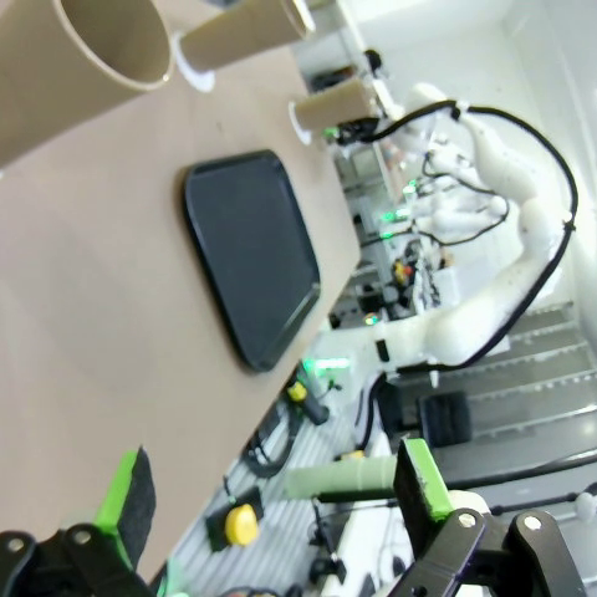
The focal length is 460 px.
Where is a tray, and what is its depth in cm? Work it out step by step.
Pixel: (251, 255)
Opposite edges: (223, 159), (287, 345)
Span in the image = sqrt((287 - 223)^2 + (345 - 159)^2) = 197 px
Real span: about 26.4 cm
Depth = focal length * real span / span in the image = 460 * 26.4 / 197 = 61.6 cm
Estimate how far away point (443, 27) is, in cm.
369.7
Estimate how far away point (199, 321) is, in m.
0.47
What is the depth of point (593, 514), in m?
0.98
